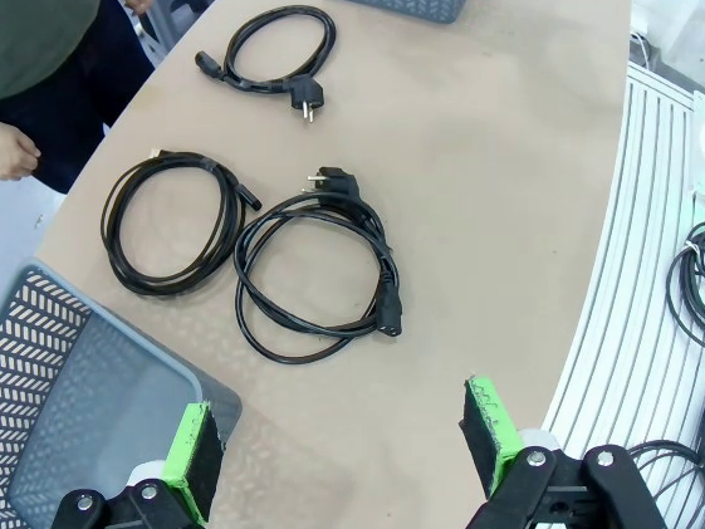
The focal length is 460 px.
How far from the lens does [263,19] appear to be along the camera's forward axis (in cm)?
55.2

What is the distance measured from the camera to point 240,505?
0.364m

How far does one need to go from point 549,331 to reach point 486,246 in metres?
0.107

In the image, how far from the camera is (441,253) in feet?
1.480

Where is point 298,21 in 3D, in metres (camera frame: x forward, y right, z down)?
(0.563, -0.071, -0.333)

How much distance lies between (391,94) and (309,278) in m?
0.247

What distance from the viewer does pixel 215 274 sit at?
438 millimetres

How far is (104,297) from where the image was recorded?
1.404ft

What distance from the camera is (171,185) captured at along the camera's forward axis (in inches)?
18.60

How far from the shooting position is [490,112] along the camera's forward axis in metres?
0.515

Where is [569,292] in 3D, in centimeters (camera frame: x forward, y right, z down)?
(43.9, 22.7, 2.9)

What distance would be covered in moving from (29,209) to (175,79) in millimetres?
1178

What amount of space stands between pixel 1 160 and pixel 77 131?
178 millimetres

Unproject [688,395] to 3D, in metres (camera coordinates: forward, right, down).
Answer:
(0.526, 0.500, 0.191)

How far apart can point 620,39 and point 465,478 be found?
679 mm

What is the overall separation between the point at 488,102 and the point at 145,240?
43.1cm

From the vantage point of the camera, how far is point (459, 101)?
0.518 m

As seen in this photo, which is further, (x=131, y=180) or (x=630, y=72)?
(x=630, y=72)

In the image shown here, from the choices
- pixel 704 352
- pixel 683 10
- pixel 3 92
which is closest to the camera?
pixel 3 92

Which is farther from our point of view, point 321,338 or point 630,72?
point 630,72

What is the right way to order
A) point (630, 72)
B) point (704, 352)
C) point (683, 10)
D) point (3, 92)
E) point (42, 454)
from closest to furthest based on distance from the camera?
point (42, 454) < point (3, 92) < point (704, 352) < point (630, 72) < point (683, 10)

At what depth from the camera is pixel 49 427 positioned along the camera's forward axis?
1.247 ft

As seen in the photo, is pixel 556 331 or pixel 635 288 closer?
pixel 556 331
